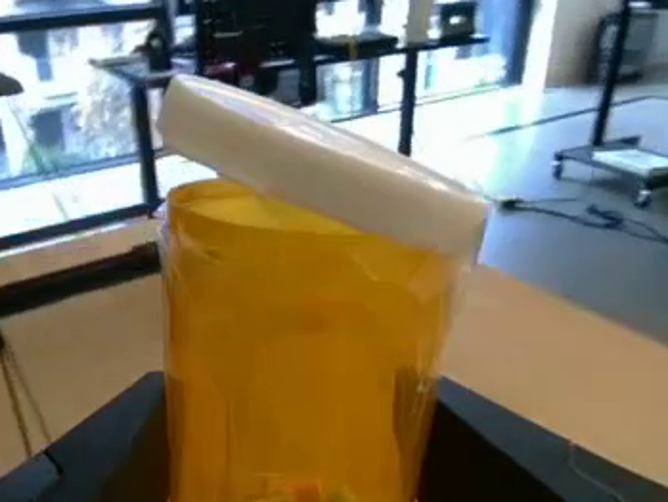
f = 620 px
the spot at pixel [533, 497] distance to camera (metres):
0.069
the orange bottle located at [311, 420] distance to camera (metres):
0.081
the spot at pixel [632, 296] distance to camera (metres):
2.417
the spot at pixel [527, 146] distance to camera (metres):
4.060
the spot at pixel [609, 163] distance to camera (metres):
3.431
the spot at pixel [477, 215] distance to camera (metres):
0.080
